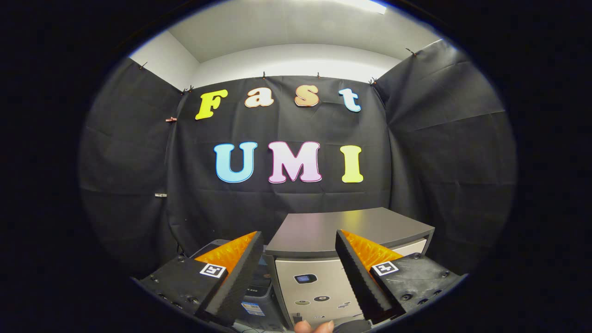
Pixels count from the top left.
**In terms of distance from the camera, by what margin does the surface at (206, 241) exceed the surface at (428, 163)?**
Around 27.0cm

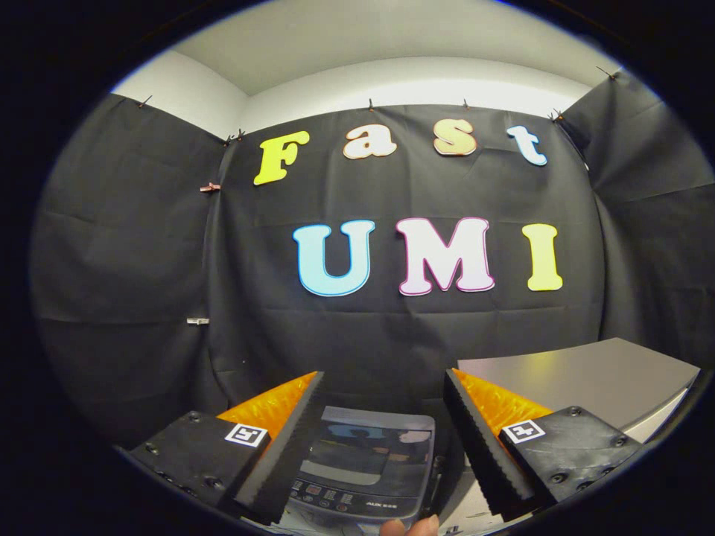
**In terms of distance from the camera, by what margin does the surface at (229, 348) exceed the surface at (521, 213)?**
Around 19.0cm

